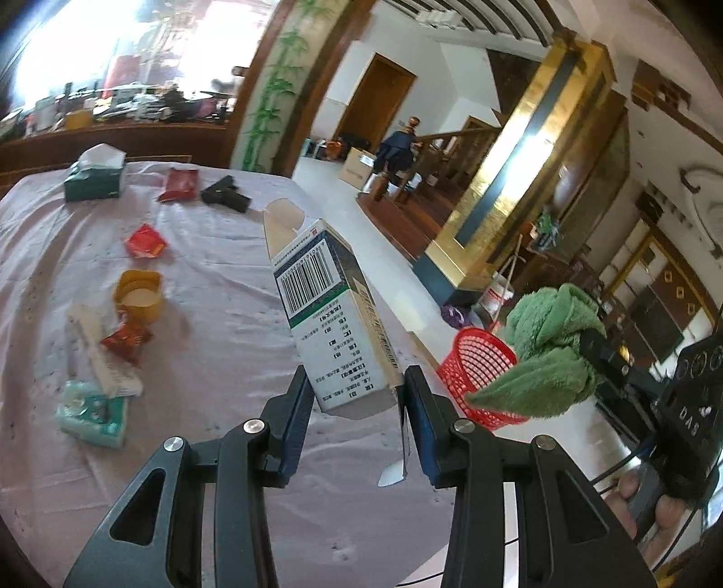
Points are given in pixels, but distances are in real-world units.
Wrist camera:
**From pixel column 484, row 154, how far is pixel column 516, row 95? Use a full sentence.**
The straight-line distance between pixel column 484, row 154 and pixel column 516, row 95 is 5.6 feet.

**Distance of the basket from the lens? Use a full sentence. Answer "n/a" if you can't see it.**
The estimated depth of the basket from the camera is 1.8 feet.

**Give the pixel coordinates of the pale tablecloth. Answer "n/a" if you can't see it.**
column 217, row 325

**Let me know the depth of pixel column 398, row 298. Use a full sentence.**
The distance from the camera to pixel column 398, row 298 comes out to 6.6 feet.

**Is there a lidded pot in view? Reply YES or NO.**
NO.

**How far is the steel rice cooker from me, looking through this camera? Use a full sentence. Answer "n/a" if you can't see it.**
n/a

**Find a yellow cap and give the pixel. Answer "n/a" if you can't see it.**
column 137, row 293

